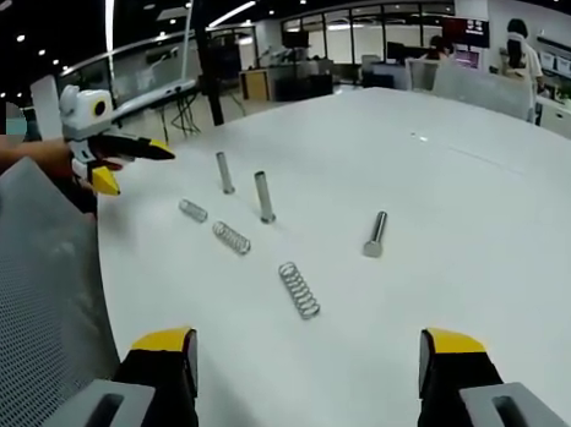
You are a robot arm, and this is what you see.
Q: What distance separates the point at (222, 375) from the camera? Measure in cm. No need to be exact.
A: 15 cm
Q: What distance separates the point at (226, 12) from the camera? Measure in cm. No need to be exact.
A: 473 cm
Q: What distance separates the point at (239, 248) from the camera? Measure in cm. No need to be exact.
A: 25 cm
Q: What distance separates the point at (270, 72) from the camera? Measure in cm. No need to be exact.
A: 478 cm
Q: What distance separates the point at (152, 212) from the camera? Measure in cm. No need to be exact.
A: 35 cm
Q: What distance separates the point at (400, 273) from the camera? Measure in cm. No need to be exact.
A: 20 cm
